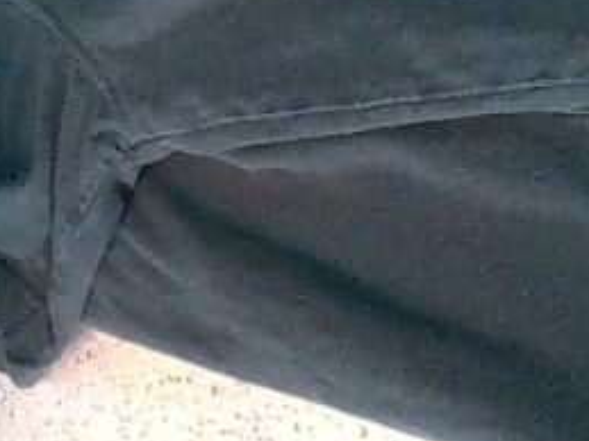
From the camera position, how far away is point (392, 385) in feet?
0.836

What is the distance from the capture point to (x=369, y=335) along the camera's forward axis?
258 millimetres

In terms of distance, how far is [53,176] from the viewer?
1.065 ft

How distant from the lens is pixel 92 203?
315mm

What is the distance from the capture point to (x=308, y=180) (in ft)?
0.905

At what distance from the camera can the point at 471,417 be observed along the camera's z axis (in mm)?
243

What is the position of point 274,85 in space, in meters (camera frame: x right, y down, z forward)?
(-0.007, -0.040, 0.274)

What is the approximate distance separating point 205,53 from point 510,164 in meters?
0.101

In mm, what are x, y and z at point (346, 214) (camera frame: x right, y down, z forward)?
(14, -1, 266)

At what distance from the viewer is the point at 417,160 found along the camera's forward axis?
255 millimetres

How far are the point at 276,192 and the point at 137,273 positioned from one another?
0.063 m

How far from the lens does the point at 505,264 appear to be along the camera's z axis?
240 millimetres

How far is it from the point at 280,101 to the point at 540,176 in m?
0.078

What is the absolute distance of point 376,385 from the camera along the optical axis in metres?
0.257

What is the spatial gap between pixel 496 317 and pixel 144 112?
0.129m

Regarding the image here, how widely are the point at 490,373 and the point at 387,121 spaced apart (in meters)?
0.073

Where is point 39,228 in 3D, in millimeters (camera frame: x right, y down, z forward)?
(-98, 3, 335)
